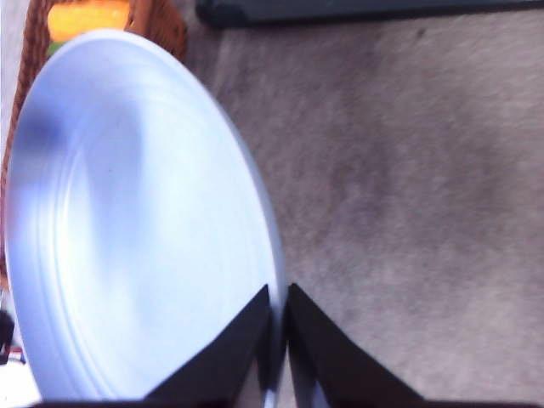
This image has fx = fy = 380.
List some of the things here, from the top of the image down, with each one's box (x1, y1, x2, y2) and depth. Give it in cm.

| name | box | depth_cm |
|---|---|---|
| brown wicker basket | [0, 0, 186, 285] | 27.7 |
| orange object | [48, 0, 129, 42] | 32.3 |

